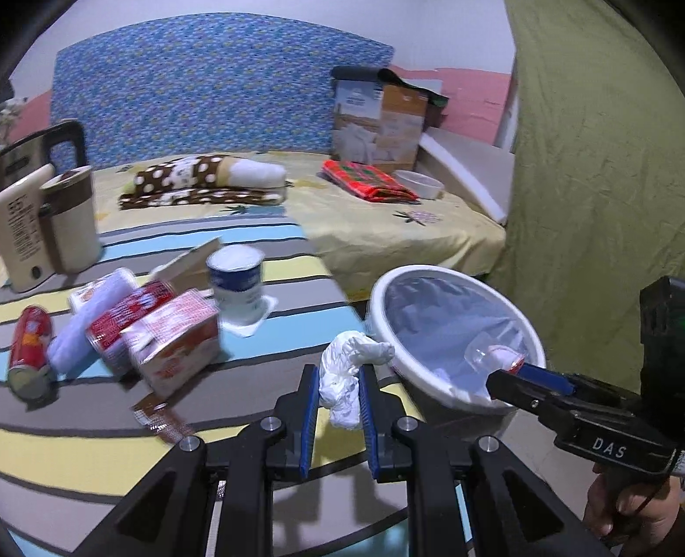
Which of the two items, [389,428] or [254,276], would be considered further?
[254,276]

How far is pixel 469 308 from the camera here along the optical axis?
38.7 centimetres

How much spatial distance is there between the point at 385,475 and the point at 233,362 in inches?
6.78

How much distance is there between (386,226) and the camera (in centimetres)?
70.8

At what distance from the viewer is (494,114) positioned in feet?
3.063

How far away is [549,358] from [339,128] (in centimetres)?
148.0

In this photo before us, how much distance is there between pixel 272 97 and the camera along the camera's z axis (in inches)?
44.75

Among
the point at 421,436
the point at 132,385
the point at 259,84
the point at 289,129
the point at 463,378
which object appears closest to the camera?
the point at 421,436

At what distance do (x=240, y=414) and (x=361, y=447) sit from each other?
89 millimetres

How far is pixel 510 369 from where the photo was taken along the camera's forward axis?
0.160 m

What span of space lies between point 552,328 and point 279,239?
100.5cm

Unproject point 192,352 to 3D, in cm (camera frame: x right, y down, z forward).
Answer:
(-10.9, 5.2, 16.8)

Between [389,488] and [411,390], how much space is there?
0.114 metres

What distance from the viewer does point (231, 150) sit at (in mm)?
1209

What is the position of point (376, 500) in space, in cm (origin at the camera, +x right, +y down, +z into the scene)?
(2.2, 14.0, 12.7)

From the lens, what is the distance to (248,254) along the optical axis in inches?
9.07

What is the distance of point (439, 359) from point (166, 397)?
0.380 meters

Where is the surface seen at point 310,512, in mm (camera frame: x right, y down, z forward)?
(-19, 139, 115)

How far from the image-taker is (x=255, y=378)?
7.56 inches

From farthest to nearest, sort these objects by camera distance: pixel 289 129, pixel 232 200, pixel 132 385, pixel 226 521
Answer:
1. pixel 289 129
2. pixel 232 200
3. pixel 132 385
4. pixel 226 521

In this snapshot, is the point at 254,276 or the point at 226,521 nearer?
the point at 226,521

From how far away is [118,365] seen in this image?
0.138 metres

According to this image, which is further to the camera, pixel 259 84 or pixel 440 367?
pixel 259 84
